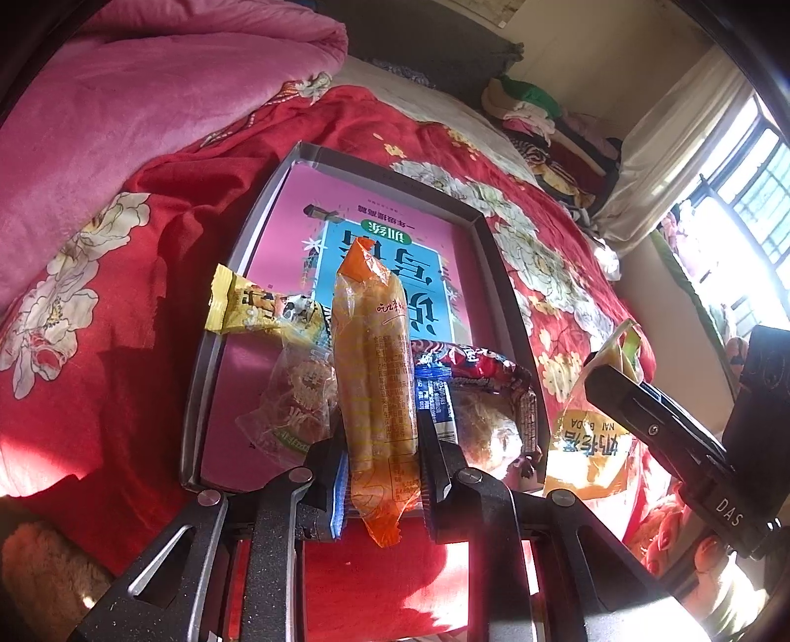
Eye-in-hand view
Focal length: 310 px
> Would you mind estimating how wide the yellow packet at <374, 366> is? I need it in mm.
25 millimeters
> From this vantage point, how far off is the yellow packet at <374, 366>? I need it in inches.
3.8 inches
